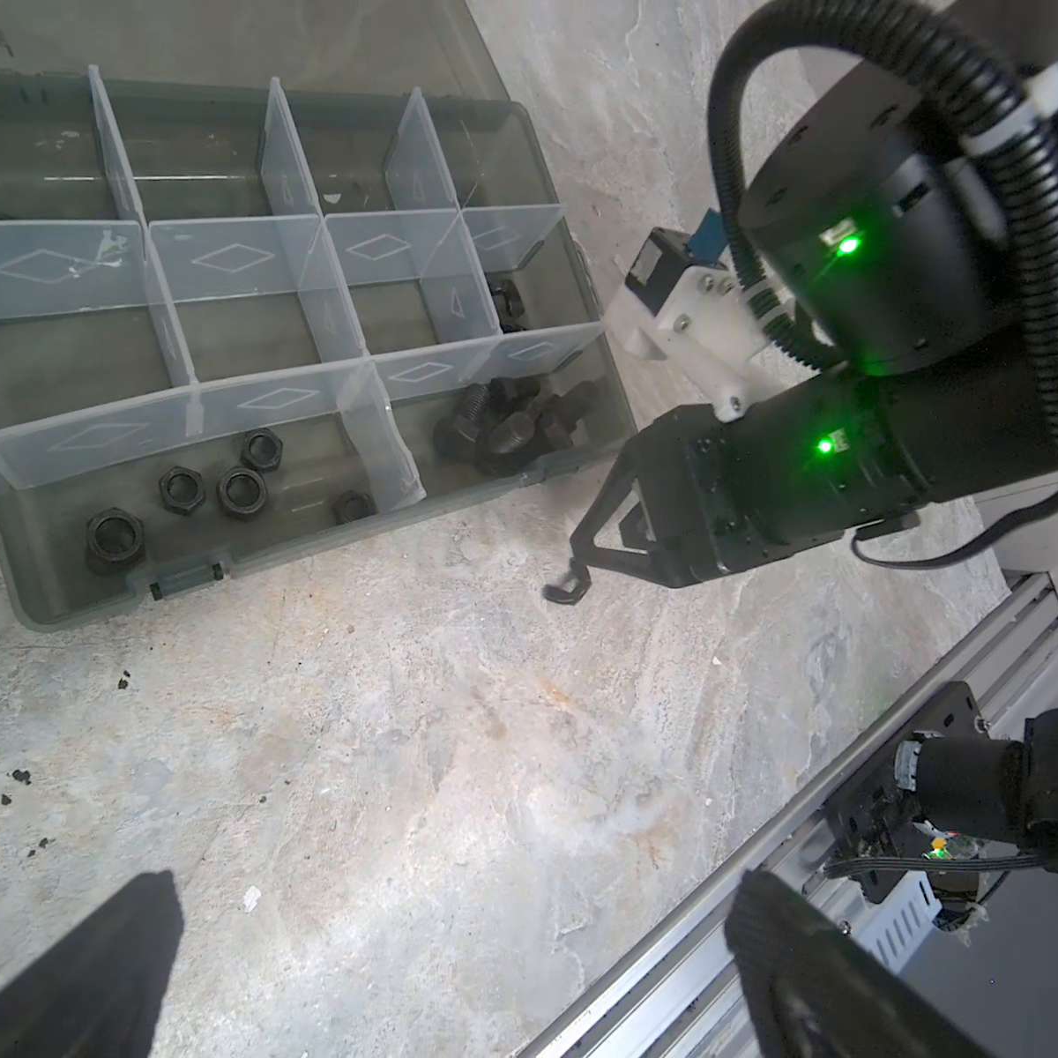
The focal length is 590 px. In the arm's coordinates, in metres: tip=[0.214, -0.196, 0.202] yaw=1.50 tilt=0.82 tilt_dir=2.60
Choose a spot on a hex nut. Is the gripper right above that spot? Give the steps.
Hex nut: pixel (181, 482)
Going straight down, the gripper lands at: (275, 775)
Error right in the image ≈ -0.050 m
Error up in the image ≈ 0.119 m
Image right, in the arm's axes = (cos(yaw), sin(yaw)) = (cos(1.50), sin(1.50)) = (0.071, 0.997)
Image up, in the arm's axes = (-sin(yaw), cos(yaw)) = (-0.997, 0.071)
Move = error right × image right + error up × image up = -0.050 × (0.071, 0.997) + 0.119 × (-0.997, 0.071) = (-0.122, -0.041) m
Target = tip + move = (0.214, -0.196) + (-0.122, -0.041) = (0.092, -0.237) m
Distance to move = √((-0.122)² + (-0.041)²) = 0.129 m
Lined up (within 0.02 m)? 0.129 ≥ 0.02, so no
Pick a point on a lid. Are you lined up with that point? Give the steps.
Lid: pixel (387, 46)
Going straight down, the gripper lands at: (275, 775)
Error right in the image ≈ 0.039 m
Error up in the image ≈ 0.396 m
Image right, in the arm's axes = (cos(yaw), sin(yaw)) = (cos(1.50), sin(1.50)) = (0.071, 0.997)
Image up, in the arm's axes = (-sin(yaw), cos(yaw)) = (-0.997, 0.071)
Move = error right × image right + error up × image up = 0.039 × (0.071, 0.997) + 0.396 × (-0.997, 0.071) = (-0.392, 0.067) m
Target = tip + move = (0.214, -0.196) + (-0.392, 0.067) = (-0.178, -0.129) m
Distance to move = √((-0.392)² + 0.067²) = 0.398 m
Lined up (within 0.02 m)? 0.398 ≥ 0.02, so no
